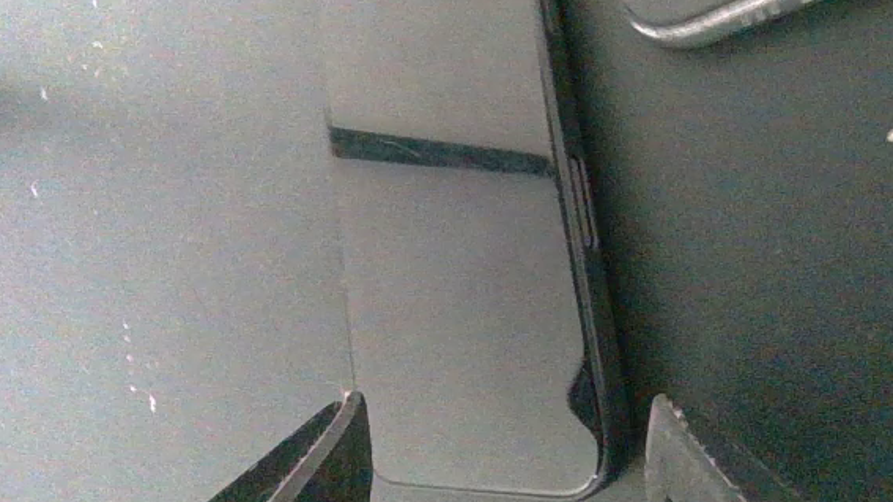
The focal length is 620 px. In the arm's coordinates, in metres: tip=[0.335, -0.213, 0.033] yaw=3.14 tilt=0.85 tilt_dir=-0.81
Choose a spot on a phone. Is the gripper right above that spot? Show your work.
Phone: pixel (482, 331)
Spot straight below the gripper: (582, 415)
Error right in the picture ≈ -0.025 m
Error up in the picture ≈ 0.015 m
Picture right, in the arm's axes = (cos(yaw), sin(yaw)) = (cos(3.14), sin(3.14)) = (-1.000, 0.002)
Picture up, in the arm's axes = (-sin(yaw), cos(yaw)) = (-0.002, -1.000)
Move = error right * picture right + error up * picture up = -0.025 * (-1.000, 0.002) + 0.015 * (-0.002, -1.000) = (0.025, -0.015) m
New position = tip + move = (0.335, -0.213) + (0.025, -0.015) = (0.360, -0.228) m
Distance to move = sqrt(0.025^2 + (-0.015)^2) = 0.029 m
Lined up (within 0.02 m)? 0.029 >= 0.02, so no
